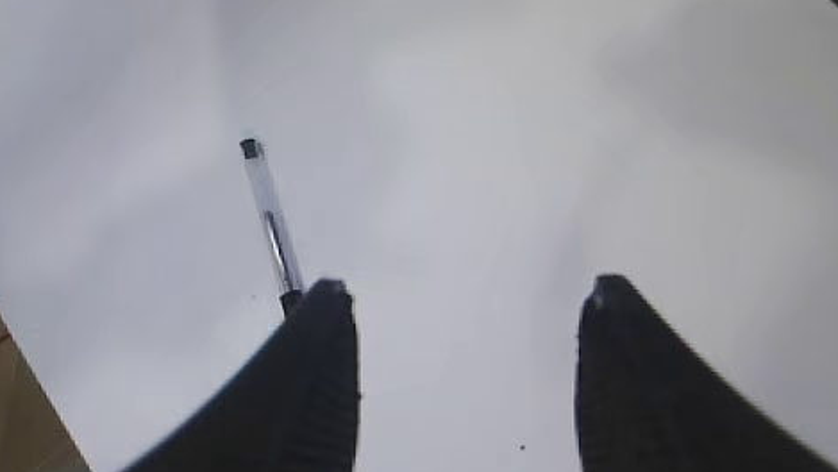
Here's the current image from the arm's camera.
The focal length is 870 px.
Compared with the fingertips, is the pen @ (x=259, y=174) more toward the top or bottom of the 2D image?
The pen @ (x=259, y=174) is nearer the top of the 2D image than the fingertips.
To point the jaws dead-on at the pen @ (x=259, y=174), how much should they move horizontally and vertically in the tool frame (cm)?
It's 10.0 cm left and 14.1 cm down.
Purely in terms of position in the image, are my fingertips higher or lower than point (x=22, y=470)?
In the image, the fingertips appear higher than point (x=22, y=470).
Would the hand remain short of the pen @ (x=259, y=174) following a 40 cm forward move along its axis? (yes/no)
no
